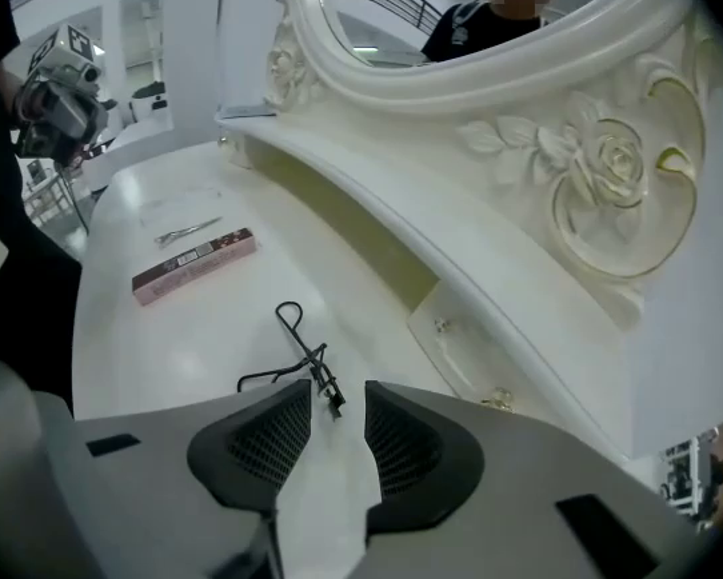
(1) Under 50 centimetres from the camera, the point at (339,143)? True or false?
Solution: true
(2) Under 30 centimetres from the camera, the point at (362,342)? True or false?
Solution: true
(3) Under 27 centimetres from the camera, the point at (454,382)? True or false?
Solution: true
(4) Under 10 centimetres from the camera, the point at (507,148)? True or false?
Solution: false
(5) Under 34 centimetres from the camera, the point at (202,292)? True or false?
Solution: true
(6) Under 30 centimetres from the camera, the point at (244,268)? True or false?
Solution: true
